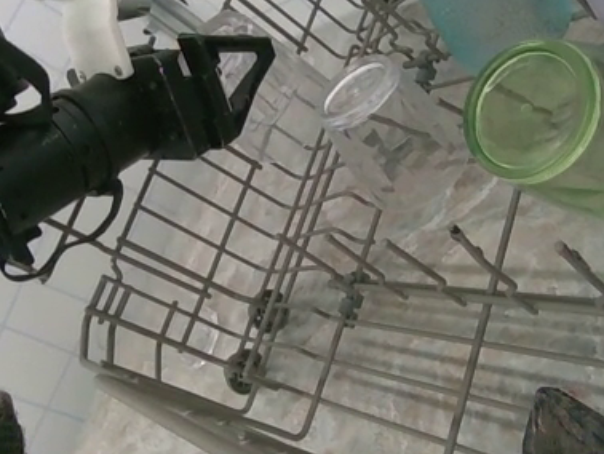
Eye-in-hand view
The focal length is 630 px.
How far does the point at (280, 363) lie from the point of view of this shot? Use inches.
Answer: The camera is 20.1in from the point at (280, 363).
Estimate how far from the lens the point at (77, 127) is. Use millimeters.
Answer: I'd estimate 321mm.
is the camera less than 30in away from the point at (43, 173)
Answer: yes
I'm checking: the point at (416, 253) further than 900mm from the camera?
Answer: no
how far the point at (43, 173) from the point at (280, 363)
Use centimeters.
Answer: Best guess: 26.8cm.
